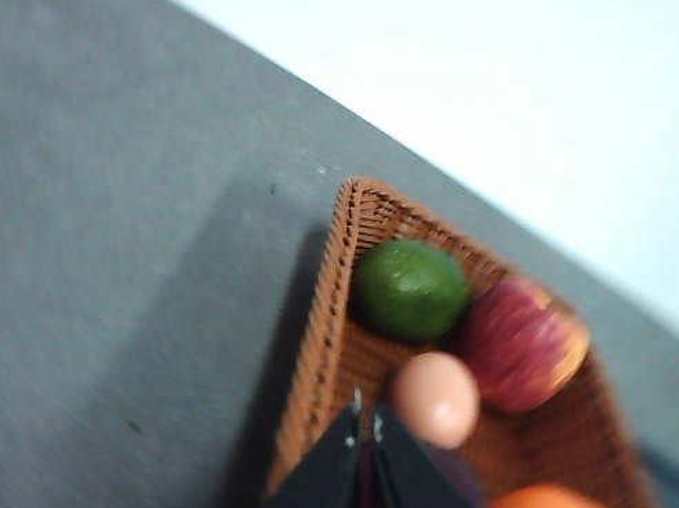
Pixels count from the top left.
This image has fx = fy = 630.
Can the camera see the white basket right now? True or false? false
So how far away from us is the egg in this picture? 0.296 m
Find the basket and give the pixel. (326, 343)
